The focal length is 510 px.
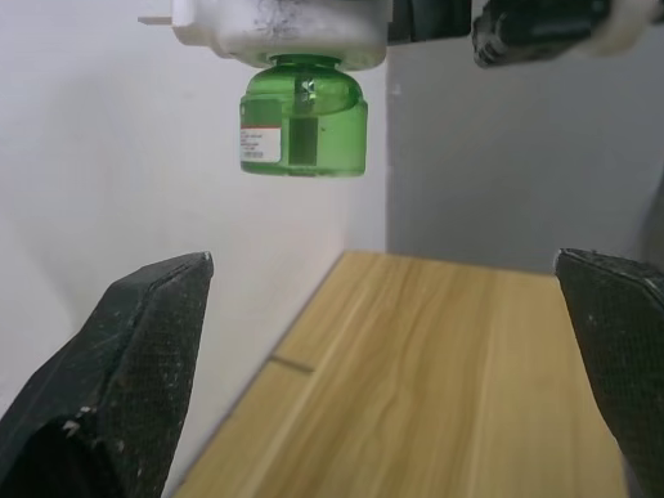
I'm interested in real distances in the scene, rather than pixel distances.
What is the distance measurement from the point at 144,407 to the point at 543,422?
1.271 ft

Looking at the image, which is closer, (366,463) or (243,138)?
(243,138)

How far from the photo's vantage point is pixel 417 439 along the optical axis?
387 millimetres

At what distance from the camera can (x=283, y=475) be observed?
0.369 metres

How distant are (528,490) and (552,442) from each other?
48 millimetres

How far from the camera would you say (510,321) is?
1.648ft

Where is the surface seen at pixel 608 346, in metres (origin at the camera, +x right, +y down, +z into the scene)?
(0.046, 0.016, 0.083)

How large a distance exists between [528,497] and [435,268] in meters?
0.298

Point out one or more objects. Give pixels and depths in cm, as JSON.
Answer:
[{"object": "green liquid bottle", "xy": [303, 120], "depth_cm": 13.9}]

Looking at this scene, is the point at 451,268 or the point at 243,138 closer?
the point at 243,138

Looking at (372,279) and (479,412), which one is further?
(372,279)

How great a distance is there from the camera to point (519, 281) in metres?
0.561

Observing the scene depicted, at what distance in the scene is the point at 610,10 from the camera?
123 millimetres

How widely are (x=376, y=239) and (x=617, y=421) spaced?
2.278 feet

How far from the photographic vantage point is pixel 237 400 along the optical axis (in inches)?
16.84

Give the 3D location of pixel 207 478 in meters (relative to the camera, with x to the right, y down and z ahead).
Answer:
(-0.089, 0.164, 0.371)

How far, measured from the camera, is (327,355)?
18.73 inches

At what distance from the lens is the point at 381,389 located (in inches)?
17.12
